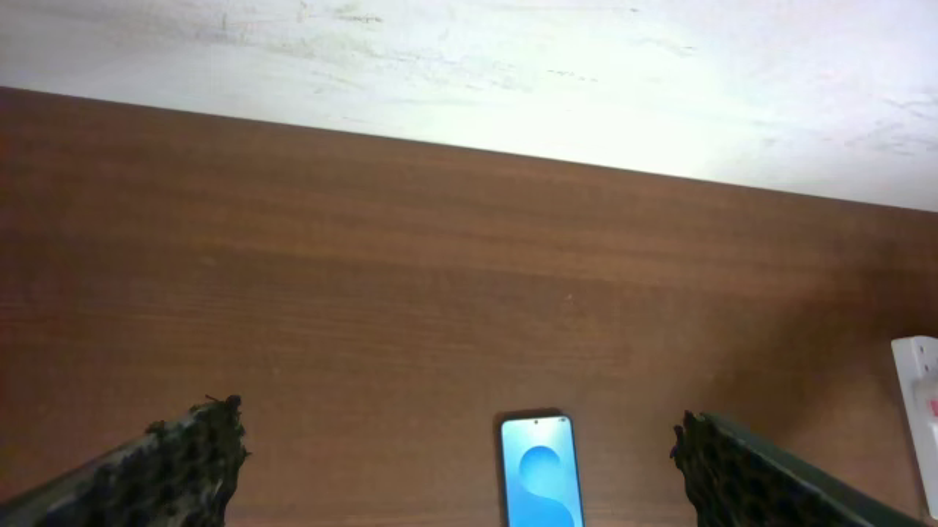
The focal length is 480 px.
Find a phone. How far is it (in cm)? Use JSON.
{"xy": [538, 453], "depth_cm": 46.8}
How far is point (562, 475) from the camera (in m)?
0.466
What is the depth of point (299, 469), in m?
0.431
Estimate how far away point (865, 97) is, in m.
0.452
